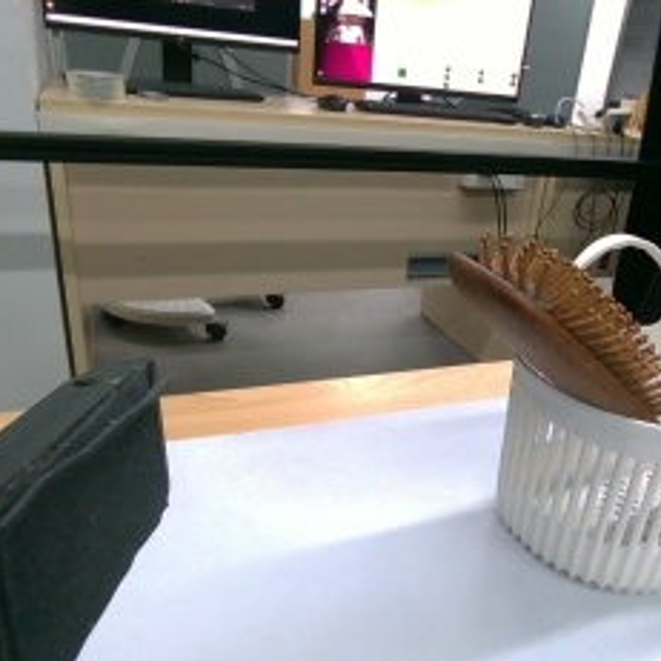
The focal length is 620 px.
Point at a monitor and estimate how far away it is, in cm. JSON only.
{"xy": [419, 50], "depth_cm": 171.0}
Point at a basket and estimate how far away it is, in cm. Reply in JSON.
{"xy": [619, 487], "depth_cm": 28.4}
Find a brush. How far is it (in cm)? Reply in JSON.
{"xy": [553, 313], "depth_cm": 24.7}
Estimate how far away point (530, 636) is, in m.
0.283
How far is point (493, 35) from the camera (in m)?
1.750
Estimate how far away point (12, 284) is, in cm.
124.2
